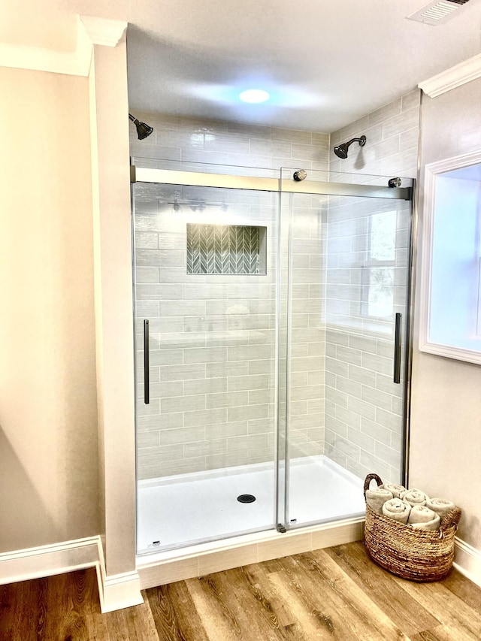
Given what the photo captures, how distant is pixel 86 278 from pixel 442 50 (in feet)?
6.38

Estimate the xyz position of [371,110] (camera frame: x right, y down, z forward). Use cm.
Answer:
(79, -126, 290)

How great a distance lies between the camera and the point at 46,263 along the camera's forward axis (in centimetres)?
236

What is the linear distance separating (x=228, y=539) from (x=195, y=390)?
0.77 metres

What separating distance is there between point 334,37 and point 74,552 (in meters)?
2.71

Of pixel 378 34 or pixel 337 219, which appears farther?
pixel 337 219

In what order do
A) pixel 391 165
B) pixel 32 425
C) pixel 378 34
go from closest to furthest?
pixel 378 34 < pixel 32 425 < pixel 391 165

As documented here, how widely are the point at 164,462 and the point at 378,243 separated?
167 cm

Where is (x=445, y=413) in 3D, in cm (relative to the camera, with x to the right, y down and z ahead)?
(105, 48, 249)

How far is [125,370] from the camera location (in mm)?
2141

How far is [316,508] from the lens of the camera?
8.79 ft

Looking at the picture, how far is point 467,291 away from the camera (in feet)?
8.13

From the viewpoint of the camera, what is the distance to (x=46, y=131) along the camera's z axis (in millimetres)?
2301

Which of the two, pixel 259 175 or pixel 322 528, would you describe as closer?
pixel 322 528

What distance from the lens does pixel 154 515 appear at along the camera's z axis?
249 cm

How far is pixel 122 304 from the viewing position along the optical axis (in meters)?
2.10

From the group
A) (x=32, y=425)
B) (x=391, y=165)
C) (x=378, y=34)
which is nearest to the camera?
(x=378, y=34)

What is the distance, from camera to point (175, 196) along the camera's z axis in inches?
92.7

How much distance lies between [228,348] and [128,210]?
36.3 inches

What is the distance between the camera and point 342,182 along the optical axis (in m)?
2.61

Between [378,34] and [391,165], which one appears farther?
[391,165]

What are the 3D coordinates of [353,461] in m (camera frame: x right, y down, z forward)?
(0.66, 0.83, 2.85)

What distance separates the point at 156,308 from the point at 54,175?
801 mm
